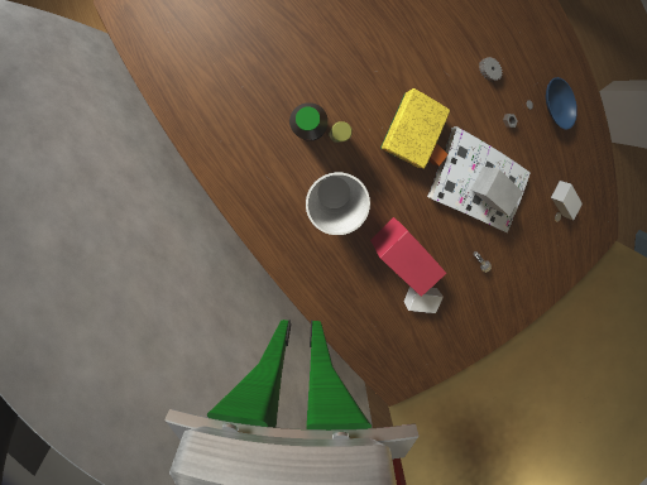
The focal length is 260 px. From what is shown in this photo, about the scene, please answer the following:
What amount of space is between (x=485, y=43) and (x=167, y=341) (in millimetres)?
716

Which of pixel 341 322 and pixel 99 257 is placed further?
pixel 341 322

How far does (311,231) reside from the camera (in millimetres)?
459

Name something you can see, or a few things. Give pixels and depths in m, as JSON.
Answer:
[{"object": "sponge", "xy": [415, 129], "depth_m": 0.360}, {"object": "block", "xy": [407, 257], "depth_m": 0.393}, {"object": "cup", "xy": [338, 203], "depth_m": 0.438}, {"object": "box", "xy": [423, 302], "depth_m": 0.477}, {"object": "bottle", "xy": [308, 121], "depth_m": 0.296}, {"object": "cylinder", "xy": [340, 131], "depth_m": 0.329}]

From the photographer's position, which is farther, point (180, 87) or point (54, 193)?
point (180, 87)

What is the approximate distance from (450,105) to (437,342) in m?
0.52

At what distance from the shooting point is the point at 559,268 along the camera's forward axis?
50.6cm

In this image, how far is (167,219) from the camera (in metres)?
0.39

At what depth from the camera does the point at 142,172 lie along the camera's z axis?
0.38 meters

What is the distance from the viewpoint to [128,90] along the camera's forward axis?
0.42 m

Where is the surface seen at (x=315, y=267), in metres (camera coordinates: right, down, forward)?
(-0.015, 0.046, 0.483)

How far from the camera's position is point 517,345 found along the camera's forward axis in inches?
22.55

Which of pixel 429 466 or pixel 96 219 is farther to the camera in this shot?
pixel 429 466

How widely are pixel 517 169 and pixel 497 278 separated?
249mm

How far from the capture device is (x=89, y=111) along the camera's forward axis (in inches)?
11.14

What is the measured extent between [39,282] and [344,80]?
486mm

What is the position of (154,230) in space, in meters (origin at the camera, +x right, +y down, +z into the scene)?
(-0.264, -0.019, 0.351)

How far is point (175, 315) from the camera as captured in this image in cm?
30.6
